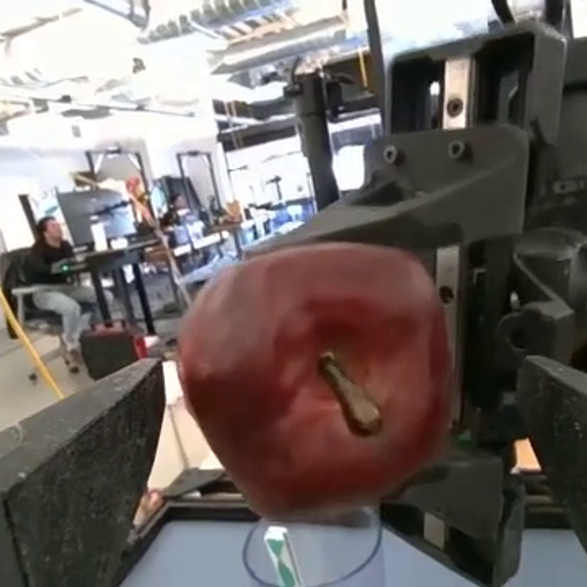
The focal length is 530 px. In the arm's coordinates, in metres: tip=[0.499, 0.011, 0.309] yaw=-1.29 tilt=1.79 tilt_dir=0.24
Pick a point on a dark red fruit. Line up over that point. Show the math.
Dark red fruit: at (317, 379)
Spot straight below the gripper: (345, 390)
Offset right in the picture ≈ -0.005 m
Offset up in the picture ≈ -0.009 m (measured parallel to the ground, though from here the point appears above the landing spot)
Picture right, in the arm's axes = (cos(yaw), sin(yaw)) = (cos(-1.29), sin(-1.29)) = (0.277, -0.961)
Picture up, in the arm's axes = (-sin(yaw), cos(yaw)) = (0.961, 0.277)
Move = offset right × picture right + offset up × picture up = -0.005 × (0.277, -0.961) + (-0.009) × (0.961, 0.277) = (-0.010, 0.002) m
Goal = tip + move = (0.499, 0.011) + (-0.010, 0.002) = (0.489, 0.013) m
Length of the move = √((-0.010)² + 0.002²) = 0.010 m
Lined up before moving (within 0.02 m)? 0.010 < 0.02, so yes
